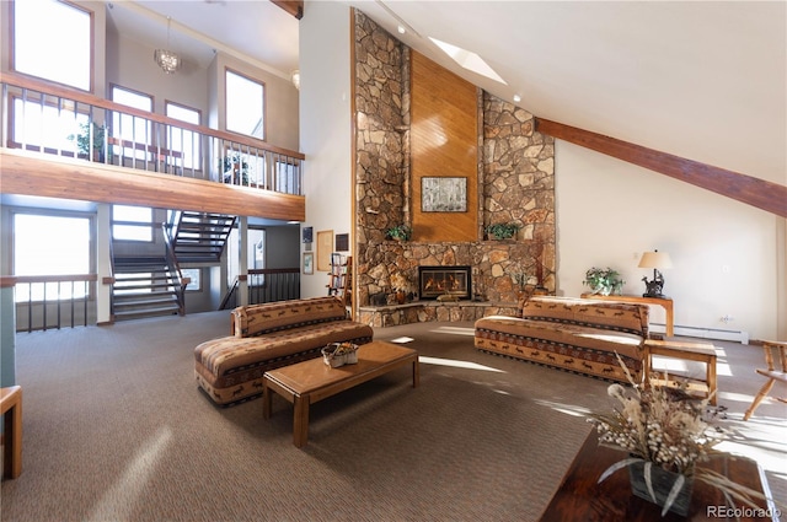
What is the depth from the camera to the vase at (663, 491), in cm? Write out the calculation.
Edges: (628, 475), (691, 500)
Actual size across the line of sight ≈ 25.2 cm
Apparent size = √((691 - 628)² + (500 - 475)²) = 68 px
Focal length ≈ 320 px
Depth = focal length × actual size / apparent size = 320 × 25.2 / 68 = 118.6 cm
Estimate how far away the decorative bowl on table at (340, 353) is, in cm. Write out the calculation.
Edges: (321, 353), (358, 353)
Actual size across the line of sight ≈ 31.2 cm
Apparent size = 358 - 321 = 37 px
Depth = focal length × actual size / apparent size = 320 × 31.2 / 37 = 269.8 cm
